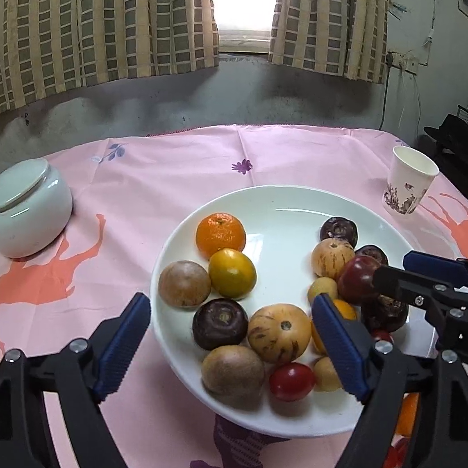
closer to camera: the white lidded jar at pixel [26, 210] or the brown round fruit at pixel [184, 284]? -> the brown round fruit
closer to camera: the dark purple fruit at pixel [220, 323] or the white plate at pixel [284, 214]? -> the dark purple fruit
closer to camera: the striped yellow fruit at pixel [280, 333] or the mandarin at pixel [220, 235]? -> the striped yellow fruit
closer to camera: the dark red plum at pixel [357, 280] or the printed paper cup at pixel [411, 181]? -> the dark red plum
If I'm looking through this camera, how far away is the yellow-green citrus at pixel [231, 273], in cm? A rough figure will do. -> 19 cm
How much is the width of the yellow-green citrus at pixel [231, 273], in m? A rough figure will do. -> 0.04 m
